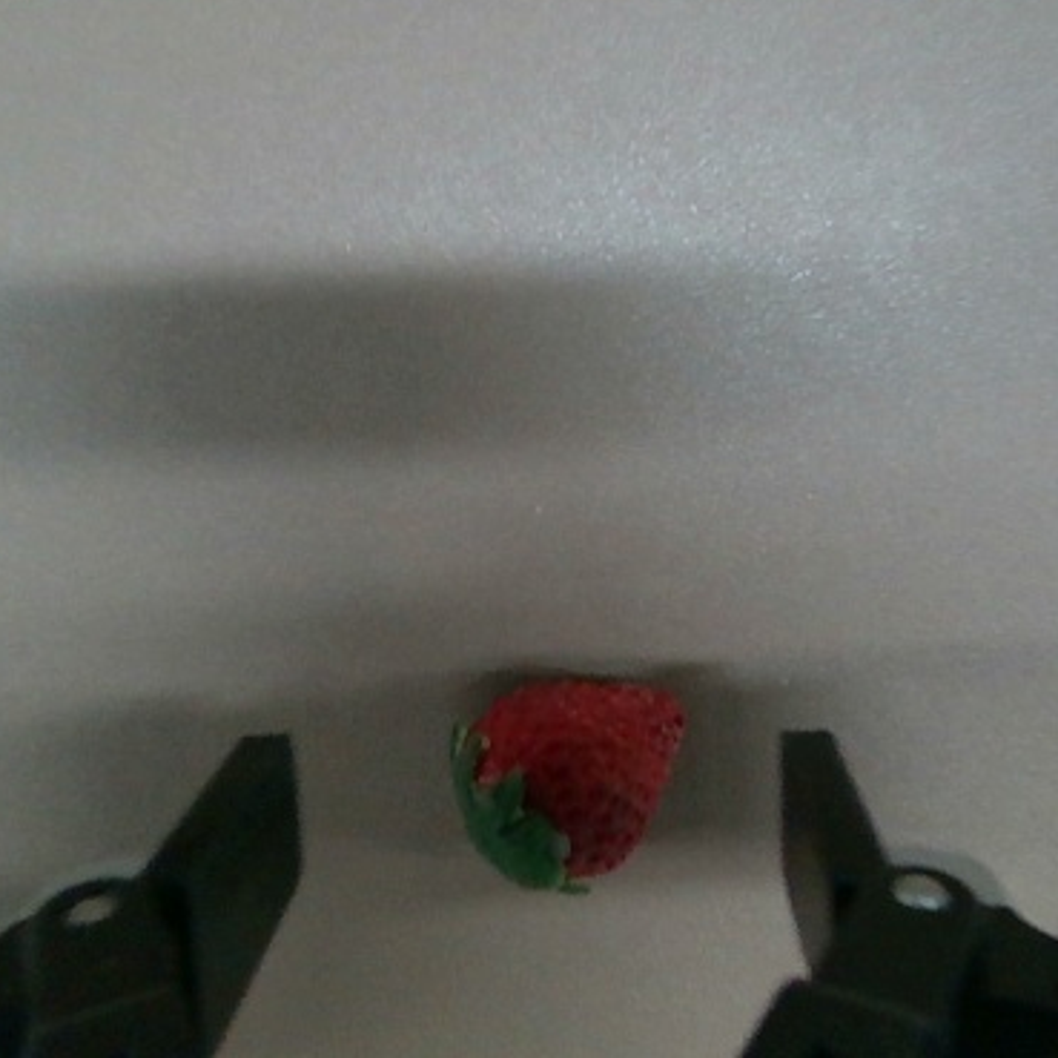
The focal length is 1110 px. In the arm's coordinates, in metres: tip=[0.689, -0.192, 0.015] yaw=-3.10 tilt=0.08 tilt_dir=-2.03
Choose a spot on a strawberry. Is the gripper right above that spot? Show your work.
Strawberry: at (563, 764)
Going straight down, the gripper lands at: (539, 778)
Gap right in the image ≈ 0.003 m
Gap up in the image ≈ 0.002 m
Image right, in the arm's axes = (cos(yaw), sin(yaw)) = (cos(-3.10), sin(-3.10)) = (-0.999, -0.042)
Image up, in the arm's axes = (-sin(yaw), cos(yaw)) = (0.042, -0.999)
Move = gap right × image right + gap up × image up = 0.003 × (-0.999, -0.042) + 0.002 × (0.042, -0.999) = (-0.003, -0.002) m
Goal = tip + move = (0.689, -0.192) + (-0.003, -0.002) = (0.686, -0.194) m
Length of the move = √((-0.003)² + (-0.002)²) = 0.004 m
Lined up (within 0.02 m)? 0.004 < 0.02, so yes
